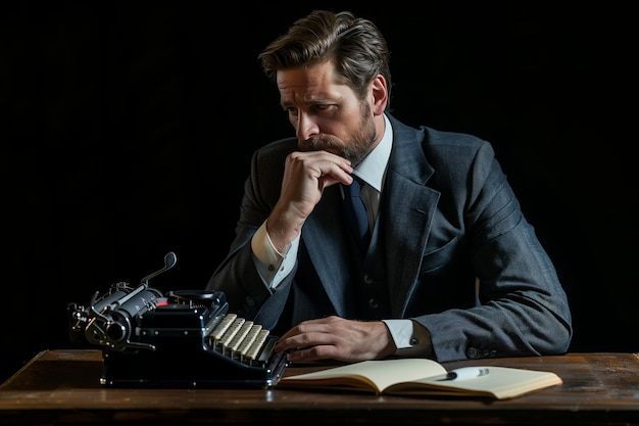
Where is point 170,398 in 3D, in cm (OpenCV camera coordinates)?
(-37, 46, 250)

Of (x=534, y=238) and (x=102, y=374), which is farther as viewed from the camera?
(x=534, y=238)

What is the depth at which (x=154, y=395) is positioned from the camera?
2541 mm

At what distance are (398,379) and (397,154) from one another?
1.20 m

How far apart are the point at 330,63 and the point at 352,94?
0.13 meters

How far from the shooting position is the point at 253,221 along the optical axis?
3.66 meters

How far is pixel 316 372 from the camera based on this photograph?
2717mm

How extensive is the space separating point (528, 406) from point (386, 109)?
177 cm

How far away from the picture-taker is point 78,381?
2.73 m

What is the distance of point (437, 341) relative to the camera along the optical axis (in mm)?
2936

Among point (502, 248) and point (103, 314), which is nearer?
point (103, 314)

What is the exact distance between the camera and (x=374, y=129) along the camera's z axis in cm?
357

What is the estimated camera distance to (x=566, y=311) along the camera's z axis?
320cm

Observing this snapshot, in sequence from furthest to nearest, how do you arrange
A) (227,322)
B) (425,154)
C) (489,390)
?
(425,154) > (227,322) > (489,390)

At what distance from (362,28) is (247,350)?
140 centimetres

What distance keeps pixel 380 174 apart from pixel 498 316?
2.51ft

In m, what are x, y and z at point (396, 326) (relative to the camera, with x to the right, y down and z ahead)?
(0.22, 0.33, 2.95)

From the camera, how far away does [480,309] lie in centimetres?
308

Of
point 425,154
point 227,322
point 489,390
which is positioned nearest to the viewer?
point 489,390

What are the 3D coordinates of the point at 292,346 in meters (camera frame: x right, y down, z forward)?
(-0.08, 0.37, 2.81)

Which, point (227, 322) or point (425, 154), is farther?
point (425, 154)

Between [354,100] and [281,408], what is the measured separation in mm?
1412

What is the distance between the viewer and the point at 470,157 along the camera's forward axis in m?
3.54
